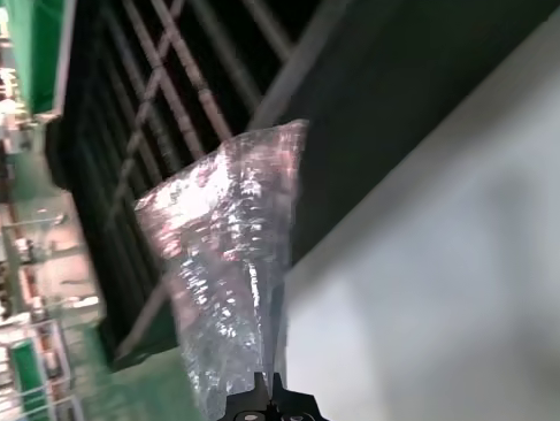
Question: In this picture, how far from the camera is the container located at <175, 76>?
Answer: 13.9 in.

Question: Range to pixel <553, 227>?
Answer: 10.7 in.

Question: Estimate the distance between the camera and pixel <409, 183>.
Answer: 13.6 in.

Question: hey which is further back, pixel <4, 331> or pixel <101, 181>
Answer: Pixel <4, 331>.

